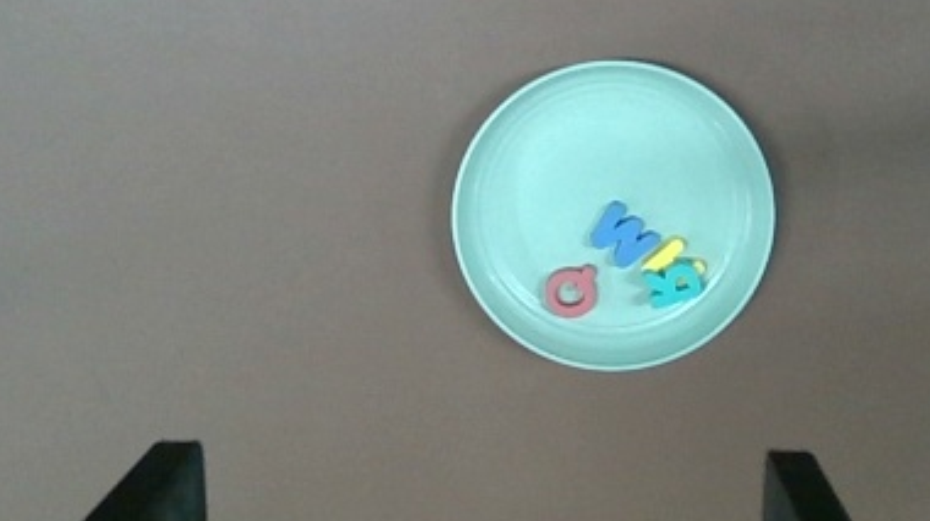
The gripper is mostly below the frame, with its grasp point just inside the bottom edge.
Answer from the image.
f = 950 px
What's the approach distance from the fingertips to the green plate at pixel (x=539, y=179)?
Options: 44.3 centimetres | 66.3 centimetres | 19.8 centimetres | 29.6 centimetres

44.3 centimetres

